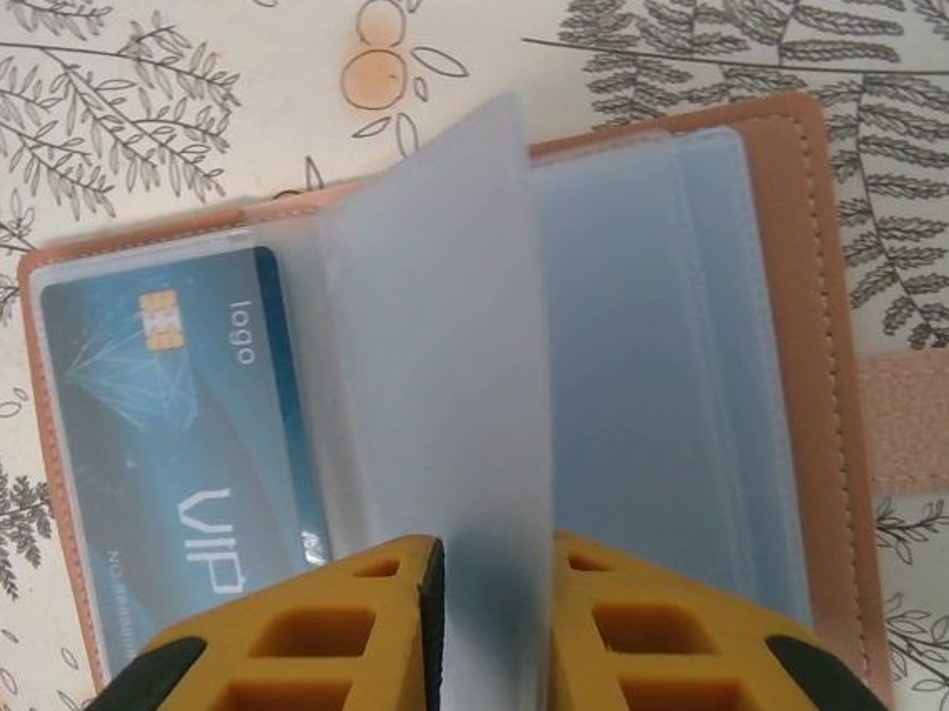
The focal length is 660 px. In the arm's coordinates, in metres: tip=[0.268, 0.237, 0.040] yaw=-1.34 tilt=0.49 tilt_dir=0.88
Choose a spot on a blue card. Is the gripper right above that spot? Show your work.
Blue card: at (178, 412)
Where the gripper would land: (483, 565)
Gap right in the picture ≈ -0.066 m
Gap up in the picture ≈ 0.016 m
Picture right, in the arm's axes = (cos(yaw), sin(yaw)) = (cos(-1.34), sin(-1.34)) = (0.229, -0.973)
Picture up, in the arm's axes = (-sin(yaw), cos(yaw)) = (0.973, 0.229)
Move = gap right × picture right + gap up × picture up = -0.066 × (0.229, -0.973) + 0.016 × (0.973, 0.229) = (0.000, 0.068) m
Goal = tip + move = (0.268, 0.237) + (0.000, 0.068) = (0.268, 0.305) m
Length of the move = √(0.000² + 0.068²) = 0.068 m
Lined up (within 0.02 m)? 0.068 ≥ 0.02, so no
